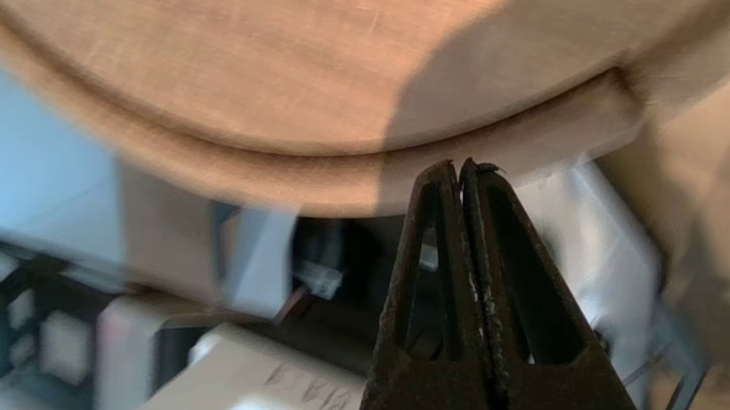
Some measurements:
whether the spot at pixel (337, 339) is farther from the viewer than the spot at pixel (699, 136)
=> Nope.
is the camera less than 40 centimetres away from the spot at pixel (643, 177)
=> Nope.
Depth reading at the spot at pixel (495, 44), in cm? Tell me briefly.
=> About 15.2 centimetres.
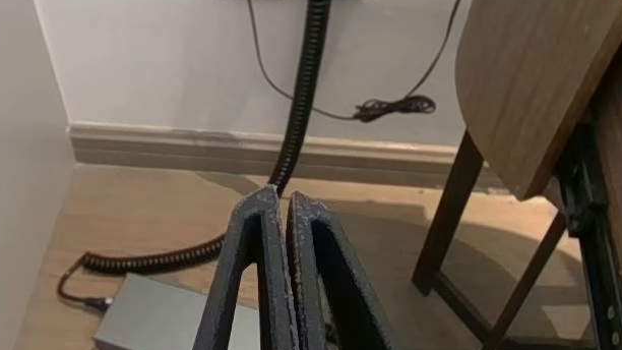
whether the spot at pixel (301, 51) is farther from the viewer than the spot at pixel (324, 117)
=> Nope.
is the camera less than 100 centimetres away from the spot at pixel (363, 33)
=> Yep.
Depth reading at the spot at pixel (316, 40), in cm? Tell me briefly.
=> About 78.3 centimetres.
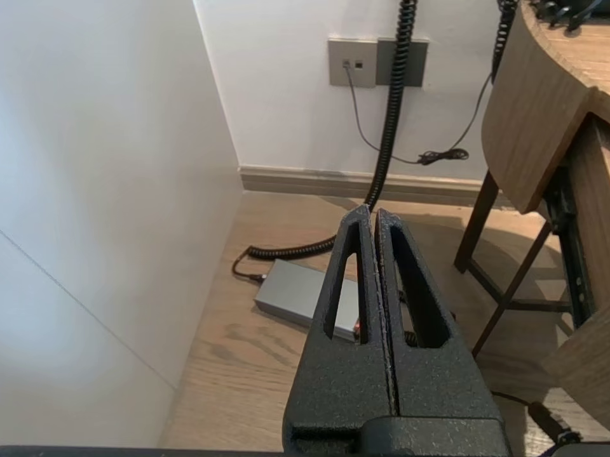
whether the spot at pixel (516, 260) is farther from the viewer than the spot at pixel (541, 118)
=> Yep.
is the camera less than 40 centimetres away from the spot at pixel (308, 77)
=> Nope.
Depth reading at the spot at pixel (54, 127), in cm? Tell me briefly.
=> About 45.2 centimetres.
